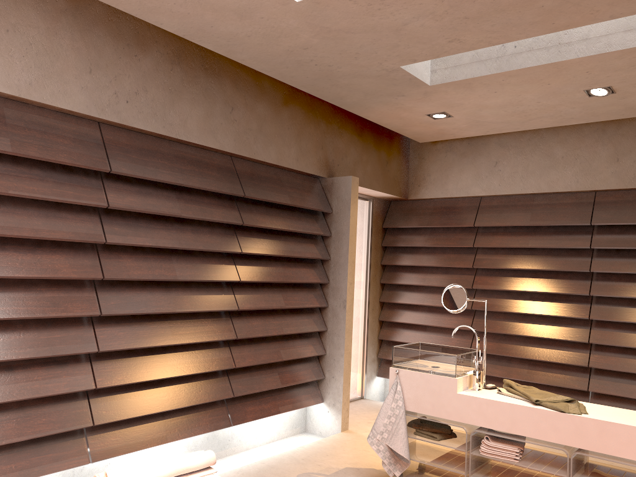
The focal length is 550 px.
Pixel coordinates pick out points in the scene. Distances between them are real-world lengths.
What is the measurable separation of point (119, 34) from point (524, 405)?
9.58 feet

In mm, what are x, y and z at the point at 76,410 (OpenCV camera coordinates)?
(-1235, 880, 2812)

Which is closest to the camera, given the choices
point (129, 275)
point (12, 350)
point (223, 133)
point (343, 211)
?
point (12, 350)

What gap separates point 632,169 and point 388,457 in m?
3.01

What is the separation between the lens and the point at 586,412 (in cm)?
268

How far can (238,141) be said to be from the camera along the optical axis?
12.3 ft

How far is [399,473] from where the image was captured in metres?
3.15

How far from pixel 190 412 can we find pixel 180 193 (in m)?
1.36

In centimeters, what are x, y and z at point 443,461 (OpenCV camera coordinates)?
(71, 126, 312)

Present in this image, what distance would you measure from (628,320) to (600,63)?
2.10m

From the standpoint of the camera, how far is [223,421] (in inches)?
140

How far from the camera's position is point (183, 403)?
10.8 feet

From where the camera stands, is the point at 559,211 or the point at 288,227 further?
the point at 559,211

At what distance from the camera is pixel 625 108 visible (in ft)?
13.0

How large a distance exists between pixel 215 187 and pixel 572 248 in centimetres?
295

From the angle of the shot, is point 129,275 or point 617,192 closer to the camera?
point 129,275

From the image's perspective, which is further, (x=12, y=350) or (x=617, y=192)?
(x=617, y=192)

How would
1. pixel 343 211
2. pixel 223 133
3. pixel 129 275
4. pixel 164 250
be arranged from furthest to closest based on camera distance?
1. pixel 343 211
2. pixel 223 133
3. pixel 164 250
4. pixel 129 275

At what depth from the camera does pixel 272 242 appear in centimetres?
397

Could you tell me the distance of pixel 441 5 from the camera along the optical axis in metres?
2.57

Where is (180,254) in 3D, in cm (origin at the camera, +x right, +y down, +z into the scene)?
(-84, 10, 337)

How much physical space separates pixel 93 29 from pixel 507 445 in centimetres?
307

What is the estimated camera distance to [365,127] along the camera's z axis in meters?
4.97
